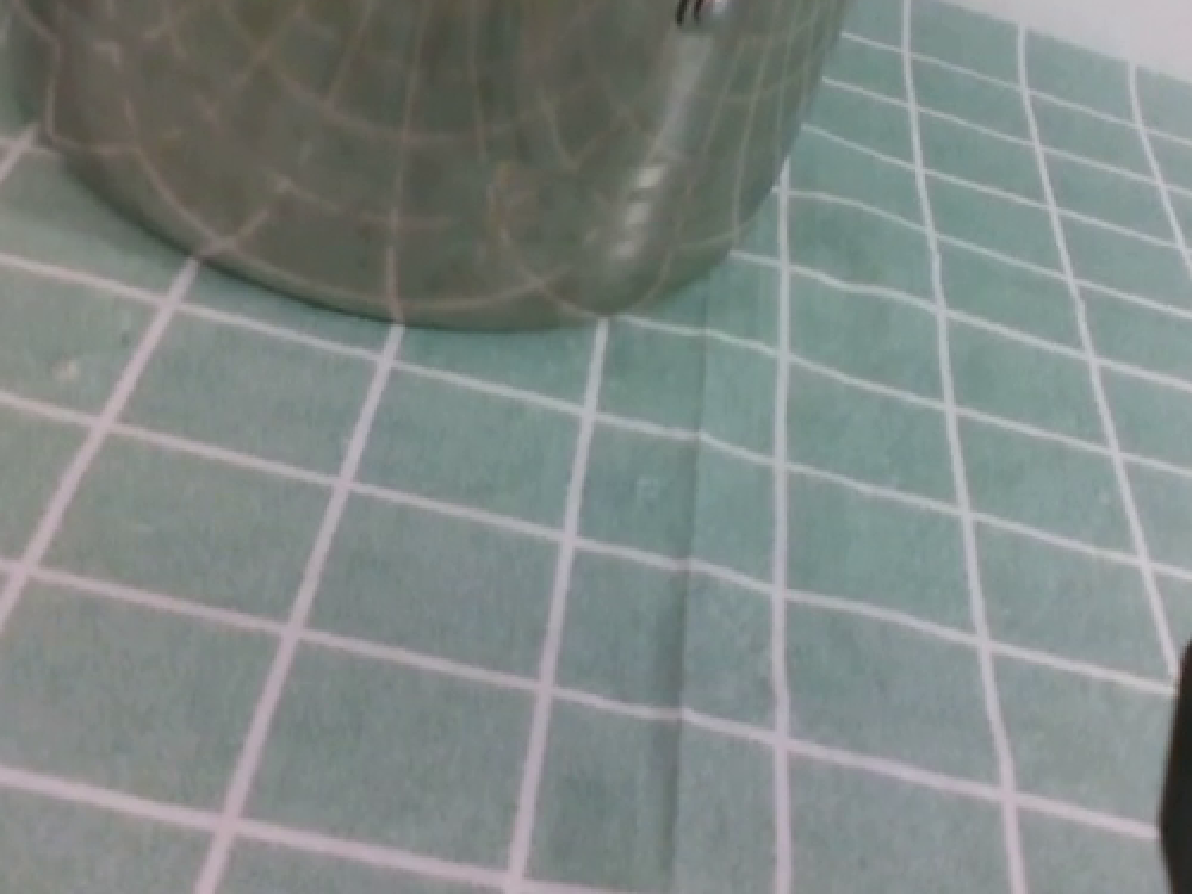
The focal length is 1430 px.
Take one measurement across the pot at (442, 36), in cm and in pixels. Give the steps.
True span: about 19.7 cm
Edge pixels: (13, 39), (835, 39)
Span in pixels = 835 - 13 = 822 px
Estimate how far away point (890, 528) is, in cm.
33.8
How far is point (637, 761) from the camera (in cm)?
26.9
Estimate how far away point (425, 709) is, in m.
0.263
